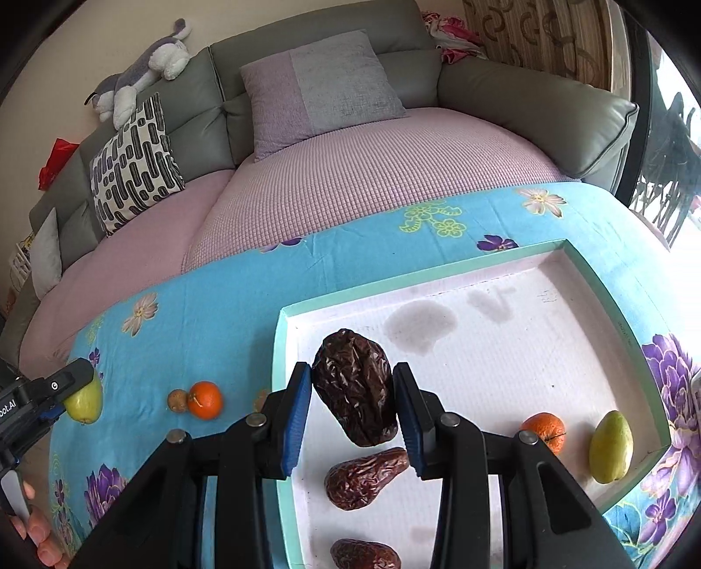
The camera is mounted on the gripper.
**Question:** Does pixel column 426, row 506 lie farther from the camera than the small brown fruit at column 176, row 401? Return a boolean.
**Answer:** false

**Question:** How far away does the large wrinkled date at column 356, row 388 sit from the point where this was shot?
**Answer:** Its depth is about 4.1 inches.

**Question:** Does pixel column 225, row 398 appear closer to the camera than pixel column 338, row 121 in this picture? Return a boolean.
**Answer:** true

